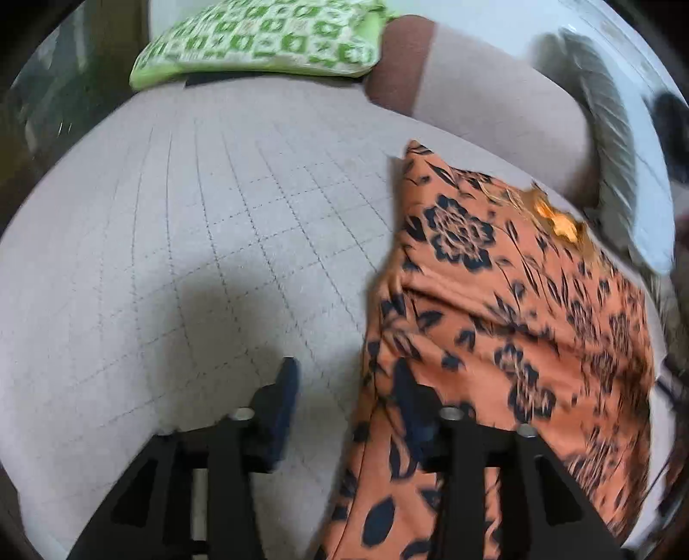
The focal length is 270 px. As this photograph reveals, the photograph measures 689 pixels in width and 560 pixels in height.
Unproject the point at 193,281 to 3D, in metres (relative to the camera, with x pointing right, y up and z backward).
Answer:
(-0.104, 0.010, -0.161)

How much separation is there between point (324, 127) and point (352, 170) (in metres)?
0.106

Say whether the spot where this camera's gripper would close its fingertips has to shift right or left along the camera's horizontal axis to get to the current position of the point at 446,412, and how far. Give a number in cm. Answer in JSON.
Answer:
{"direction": "right", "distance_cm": 3.3}

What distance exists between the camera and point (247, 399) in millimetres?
133

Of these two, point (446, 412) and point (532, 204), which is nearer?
point (446, 412)

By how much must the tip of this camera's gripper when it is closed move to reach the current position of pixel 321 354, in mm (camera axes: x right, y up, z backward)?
(-13, -1, -25)

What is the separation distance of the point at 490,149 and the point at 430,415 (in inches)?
20.44

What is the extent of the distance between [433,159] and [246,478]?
0.956ft

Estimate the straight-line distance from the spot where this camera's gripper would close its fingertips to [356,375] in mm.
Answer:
27

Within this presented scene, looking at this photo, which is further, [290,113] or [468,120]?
[468,120]

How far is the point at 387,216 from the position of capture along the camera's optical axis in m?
0.225

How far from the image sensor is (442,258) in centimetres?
18.6

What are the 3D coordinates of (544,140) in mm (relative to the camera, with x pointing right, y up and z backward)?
(393, 305, -338)

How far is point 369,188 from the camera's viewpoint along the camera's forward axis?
24.1 cm

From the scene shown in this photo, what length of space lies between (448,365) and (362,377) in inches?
2.05

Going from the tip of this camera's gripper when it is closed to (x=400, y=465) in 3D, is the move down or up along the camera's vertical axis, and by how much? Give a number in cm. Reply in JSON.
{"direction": "down", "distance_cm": 5.5}

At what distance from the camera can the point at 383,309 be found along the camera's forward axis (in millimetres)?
165

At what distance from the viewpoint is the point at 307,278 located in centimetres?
17.8

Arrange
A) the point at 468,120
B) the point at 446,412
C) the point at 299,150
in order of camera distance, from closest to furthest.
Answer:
the point at 446,412
the point at 299,150
the point at 468,120

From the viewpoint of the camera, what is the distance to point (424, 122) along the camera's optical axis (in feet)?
1.312

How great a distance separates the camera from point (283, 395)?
0.297ft

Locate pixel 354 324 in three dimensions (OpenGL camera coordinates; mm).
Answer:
(6, -18, -169)

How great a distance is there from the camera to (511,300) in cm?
18.0

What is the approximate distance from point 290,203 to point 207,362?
14.3 centimetres

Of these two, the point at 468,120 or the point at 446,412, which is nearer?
the point at 446,412

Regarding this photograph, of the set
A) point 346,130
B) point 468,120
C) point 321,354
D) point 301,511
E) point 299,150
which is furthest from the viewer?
point 468,120

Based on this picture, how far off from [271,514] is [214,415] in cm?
6.4
